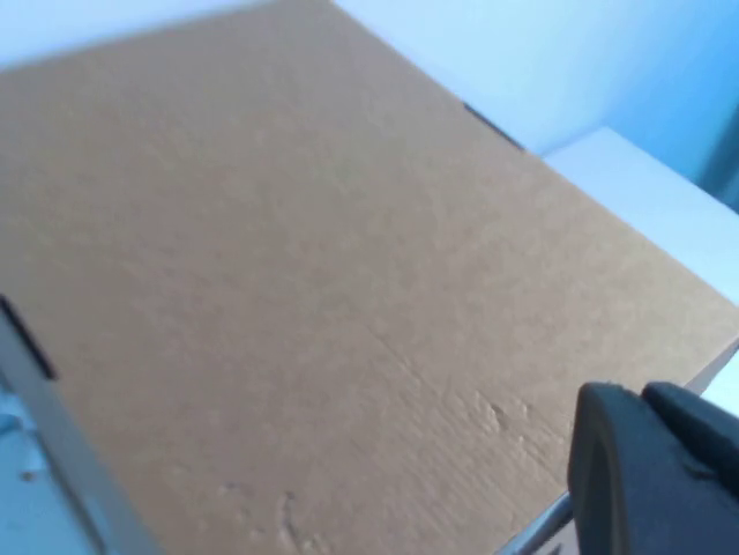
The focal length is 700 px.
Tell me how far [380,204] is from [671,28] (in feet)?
2.13

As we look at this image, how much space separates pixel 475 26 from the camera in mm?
591

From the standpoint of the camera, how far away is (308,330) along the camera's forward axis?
0.963ft

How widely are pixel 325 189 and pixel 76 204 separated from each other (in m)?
0.11

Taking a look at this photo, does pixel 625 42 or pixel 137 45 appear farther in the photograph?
pixel 625 42

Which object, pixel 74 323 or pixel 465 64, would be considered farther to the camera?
pixel 465 64

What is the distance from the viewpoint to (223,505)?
243mm

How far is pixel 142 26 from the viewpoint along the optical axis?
40.1cm

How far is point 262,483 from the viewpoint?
0.25 m

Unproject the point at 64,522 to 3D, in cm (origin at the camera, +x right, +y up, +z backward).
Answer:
(-21.4, -16.9, -50.6)

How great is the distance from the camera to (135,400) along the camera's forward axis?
262mm

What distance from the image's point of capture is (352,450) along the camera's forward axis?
0.26m

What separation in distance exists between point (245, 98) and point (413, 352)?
0.18 m

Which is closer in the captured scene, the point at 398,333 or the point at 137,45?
the point at 398,333

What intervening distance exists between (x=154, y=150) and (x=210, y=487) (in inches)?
6.89

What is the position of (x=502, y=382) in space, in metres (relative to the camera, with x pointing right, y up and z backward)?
(0.058, -0.040, -0.290)

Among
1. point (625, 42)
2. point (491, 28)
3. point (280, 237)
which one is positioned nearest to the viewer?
point (280, 237)

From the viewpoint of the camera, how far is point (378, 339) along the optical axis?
296 mm

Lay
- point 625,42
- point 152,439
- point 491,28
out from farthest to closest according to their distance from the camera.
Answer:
point 625,42 > point 491,28 > point 152,439

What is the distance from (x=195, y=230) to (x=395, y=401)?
0.12m

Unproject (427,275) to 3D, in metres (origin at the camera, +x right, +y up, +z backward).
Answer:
(0.030, 0.005, -0.322)

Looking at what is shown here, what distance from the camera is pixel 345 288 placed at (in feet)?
1.02

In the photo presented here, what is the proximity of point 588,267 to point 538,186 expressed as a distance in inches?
2.26
